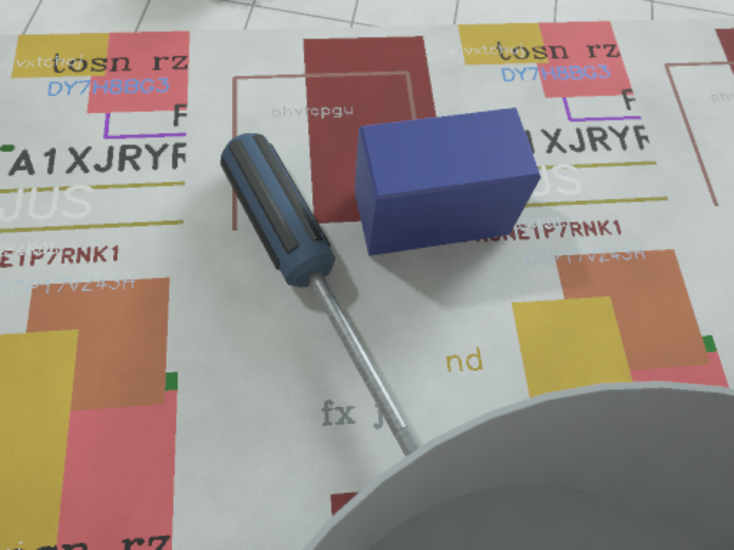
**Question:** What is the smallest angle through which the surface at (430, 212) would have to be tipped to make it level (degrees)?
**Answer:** 90 deg

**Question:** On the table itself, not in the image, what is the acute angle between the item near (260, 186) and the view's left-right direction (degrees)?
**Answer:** 61 deg

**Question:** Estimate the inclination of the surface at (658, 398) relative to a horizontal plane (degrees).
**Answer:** 84 deg

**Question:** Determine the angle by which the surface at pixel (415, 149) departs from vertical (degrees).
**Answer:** 90 deg

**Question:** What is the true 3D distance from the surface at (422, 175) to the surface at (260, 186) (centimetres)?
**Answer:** 7 cm

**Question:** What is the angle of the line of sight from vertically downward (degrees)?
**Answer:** 25 deg

